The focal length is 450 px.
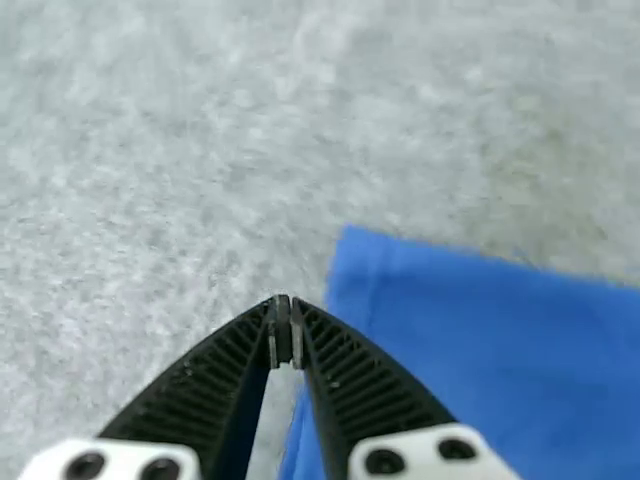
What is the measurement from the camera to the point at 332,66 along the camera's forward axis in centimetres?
16.8

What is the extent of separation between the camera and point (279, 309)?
12.4 cm

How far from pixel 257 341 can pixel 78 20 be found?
0.136m

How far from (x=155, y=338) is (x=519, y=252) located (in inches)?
5.54

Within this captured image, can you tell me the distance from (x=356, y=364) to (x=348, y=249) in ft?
0.243

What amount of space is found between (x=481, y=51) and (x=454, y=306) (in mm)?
97

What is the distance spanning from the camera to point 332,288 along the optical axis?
17.0 cm

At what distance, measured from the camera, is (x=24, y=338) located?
165 mm

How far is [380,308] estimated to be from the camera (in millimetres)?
170

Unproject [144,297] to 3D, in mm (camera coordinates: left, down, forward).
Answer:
(60, 23, 167)

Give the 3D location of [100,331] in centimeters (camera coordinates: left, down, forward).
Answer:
(7.6, 3.5, 16.6)

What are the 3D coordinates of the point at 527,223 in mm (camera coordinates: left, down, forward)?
(-84, -4, 175)

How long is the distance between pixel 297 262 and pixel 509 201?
84 mm

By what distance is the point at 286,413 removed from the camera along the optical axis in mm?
170

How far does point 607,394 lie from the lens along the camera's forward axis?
0.171 m

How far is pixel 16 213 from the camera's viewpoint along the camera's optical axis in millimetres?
164

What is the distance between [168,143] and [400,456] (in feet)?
0.434

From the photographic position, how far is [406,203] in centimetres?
17.1
